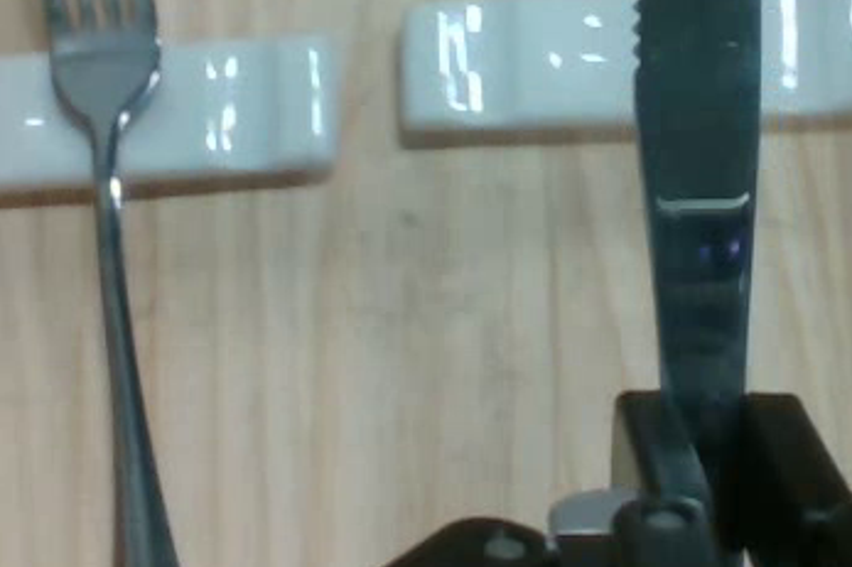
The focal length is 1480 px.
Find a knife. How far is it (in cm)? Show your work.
Position in the image: (698, 40)
Opposite edges: (637, 51), (759, 51)
Apparent size = 759 - 637 = 122 px
Actual size ≈ 1.4 cm
Depth = focal length · actual size / apparent size = 1480 · 1.4 / 122 = 17.0 cm
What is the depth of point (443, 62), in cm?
34.2
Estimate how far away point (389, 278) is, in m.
0.34
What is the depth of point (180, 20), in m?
0.36
